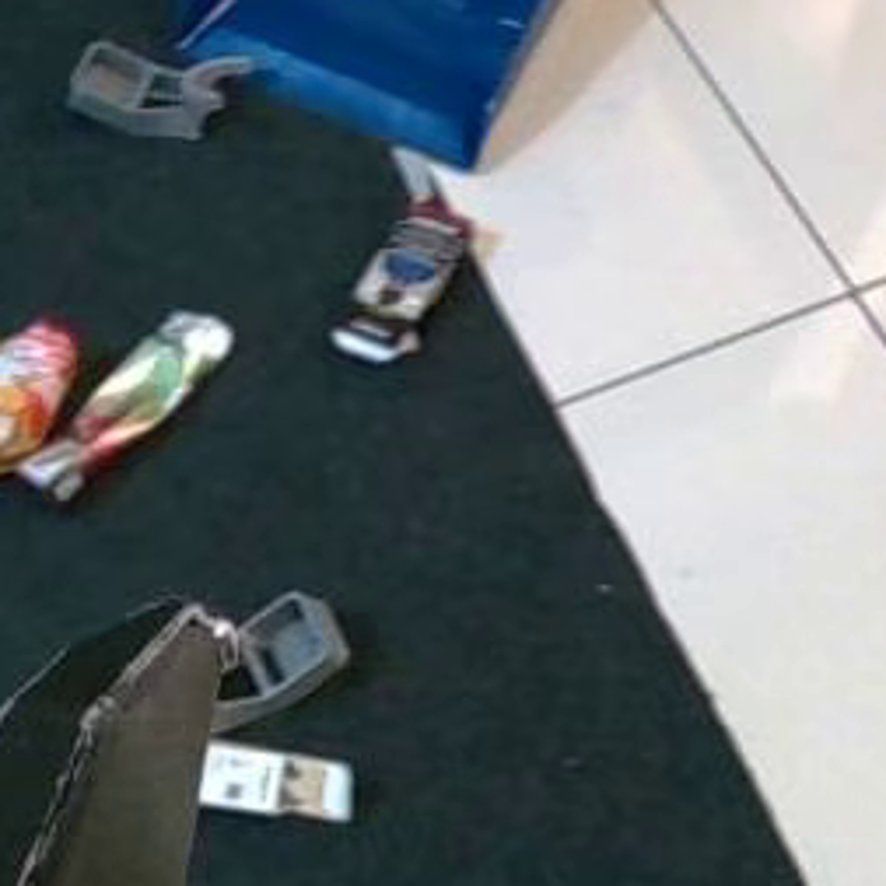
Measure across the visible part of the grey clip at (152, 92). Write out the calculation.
Actual size ≈ 10.6 cm
Endpoints: (72, 82), (221, 102)
Apparent size = √((221 − 72)² + (102 − 82)²) = 150 px
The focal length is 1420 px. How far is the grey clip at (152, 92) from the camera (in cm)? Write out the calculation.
Distance from the camera = focal length × actual size / apparent size = 1420 × 10.6 / 150 = 100.3 cm
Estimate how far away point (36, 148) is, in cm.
100.4
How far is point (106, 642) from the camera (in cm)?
9.9
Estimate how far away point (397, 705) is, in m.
0.820
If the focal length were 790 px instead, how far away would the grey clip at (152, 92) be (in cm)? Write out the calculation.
Distance from the camera = focal length × actual size / apparent size = 790 × 10.6 / 150 = 55.8 cm
